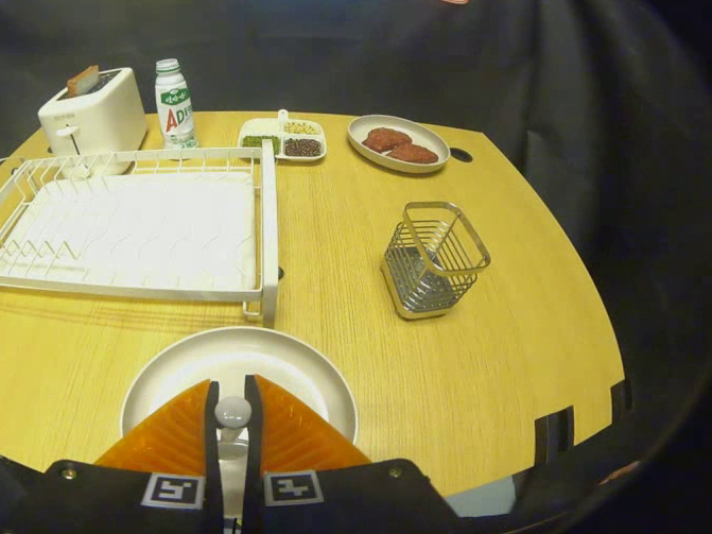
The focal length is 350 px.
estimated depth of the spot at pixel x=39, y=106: 20.9 inches
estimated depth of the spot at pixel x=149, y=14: 19.6 inches
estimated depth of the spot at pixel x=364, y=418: 11.2 inches
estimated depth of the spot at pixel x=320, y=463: 3.4 inches
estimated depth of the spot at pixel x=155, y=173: 17.5 inches
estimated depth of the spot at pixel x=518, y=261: 18.7 inches
